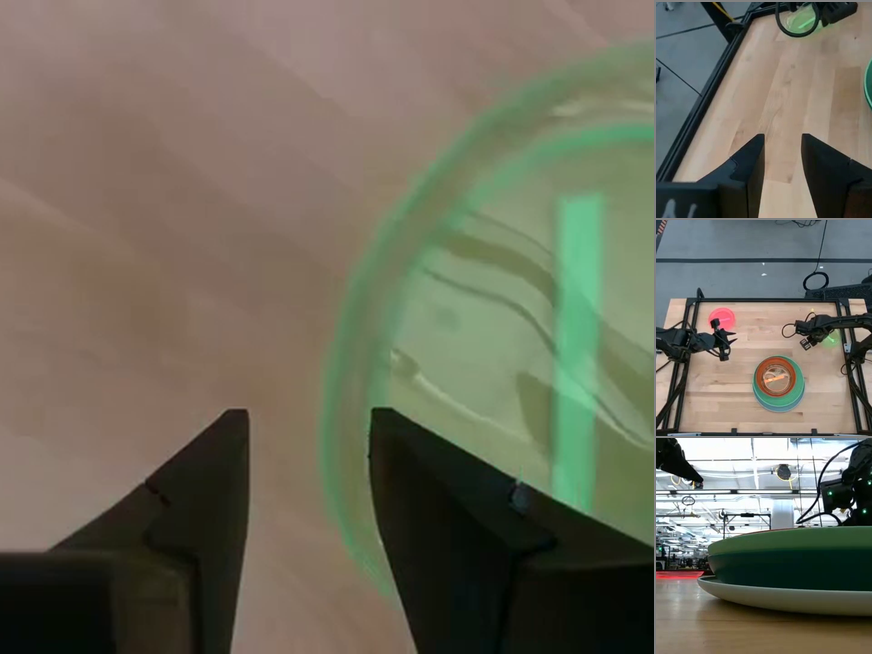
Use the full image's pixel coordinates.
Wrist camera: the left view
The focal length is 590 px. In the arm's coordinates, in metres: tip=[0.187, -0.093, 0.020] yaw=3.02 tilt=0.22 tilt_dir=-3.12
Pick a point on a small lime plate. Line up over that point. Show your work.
Small lime plate: pixel (575, 298)
Going straight down, the gripper lands at: (267, 369)
Error right in the picture ≈ 0.081 m
Error up in the picture ≈ 0.012 m
Picture right, in the arm's axes = (cos(yaw), sin(yaw)) = (cos(3.02), sin(3.02)) = (-0.993, 0.121)
Picture up, in the arm's axes = (-sin(yaw), cos(yaw)) = (-0.121, -0.993)
Move = error right × picture right + error up × picture up = 0.081 × (-0.993, 0.121) + 0.012 × (-0.121, -0.993) = (-0.082, -0.002) m
Target = tip + move = (0.187, -0.093) + (-0.082, -0.002) = (0.105, -0.095) m
Length of the move = √((-0.082)² + (-0.002)²) = 0.082 m
Lined up before moving (within 0.02 m)? 0.082 ≥ 0.02, so no
